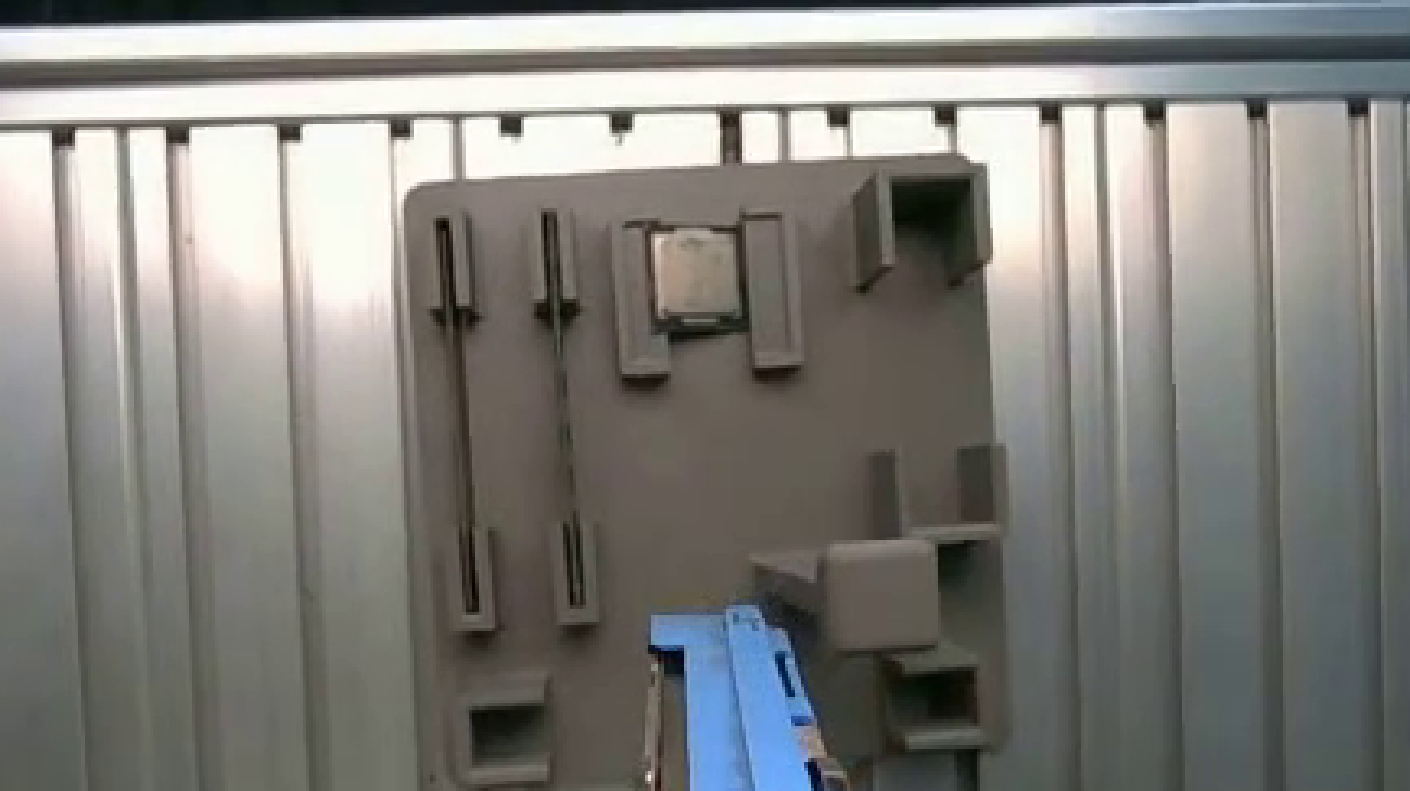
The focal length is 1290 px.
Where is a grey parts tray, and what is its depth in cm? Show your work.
Location: (701, 385)
Endpoints: (414, 490), (999, 456)
Size in the image = √((999 - 414)² + (490 - 456)²) = 586 px
Actual size ≈ 20.6 cm
Distance = focal length · actual size / size in the image = 1290 · 20.6 / 586 = 45.3 cm
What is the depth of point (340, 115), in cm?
46.4
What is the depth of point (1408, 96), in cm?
48.6
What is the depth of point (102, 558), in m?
0.463
